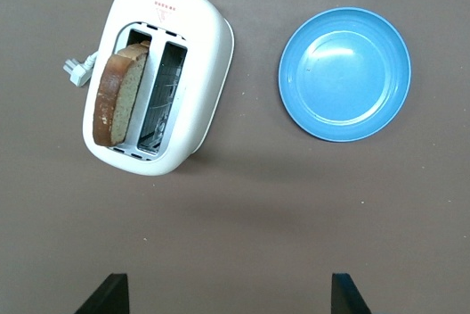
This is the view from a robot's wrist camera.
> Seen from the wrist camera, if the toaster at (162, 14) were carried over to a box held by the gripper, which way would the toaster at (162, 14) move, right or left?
right
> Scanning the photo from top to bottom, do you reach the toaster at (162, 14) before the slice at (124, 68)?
yes
